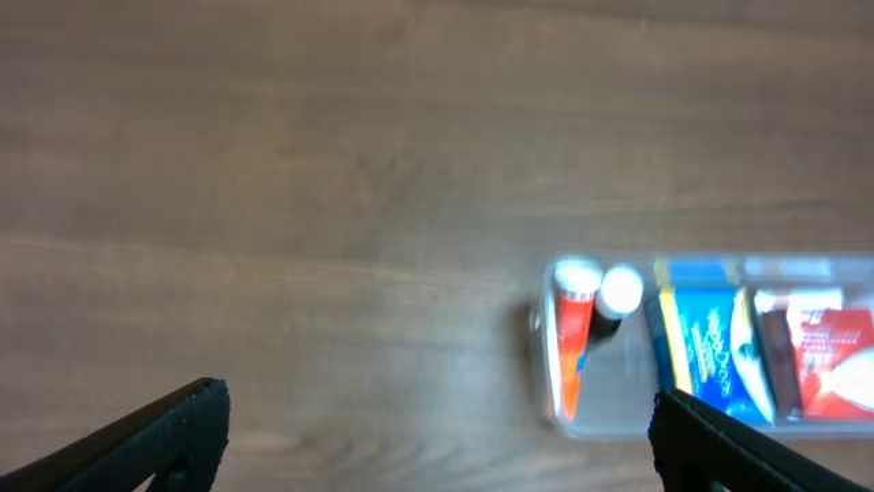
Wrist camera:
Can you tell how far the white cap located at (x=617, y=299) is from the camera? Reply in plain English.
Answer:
326 millimeters.
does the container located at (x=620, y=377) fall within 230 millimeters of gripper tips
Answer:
no
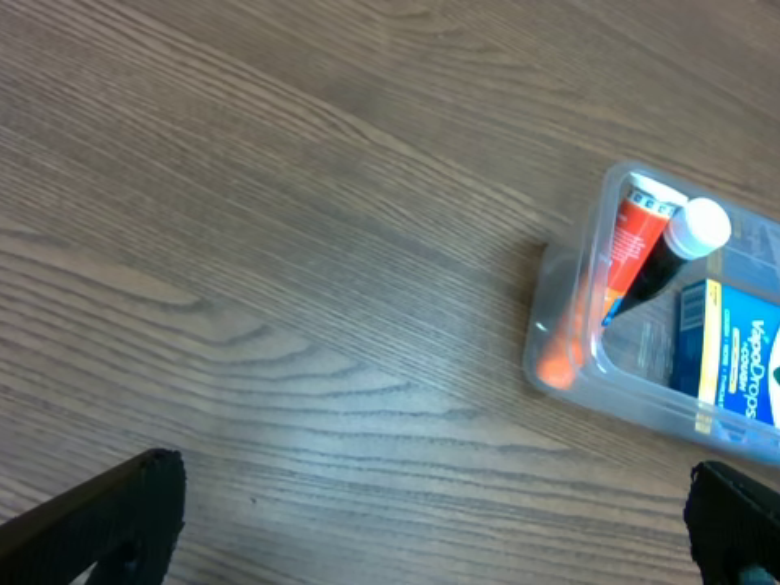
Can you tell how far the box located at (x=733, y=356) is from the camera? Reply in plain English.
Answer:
370 millimeters.
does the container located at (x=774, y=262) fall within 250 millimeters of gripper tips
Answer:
no
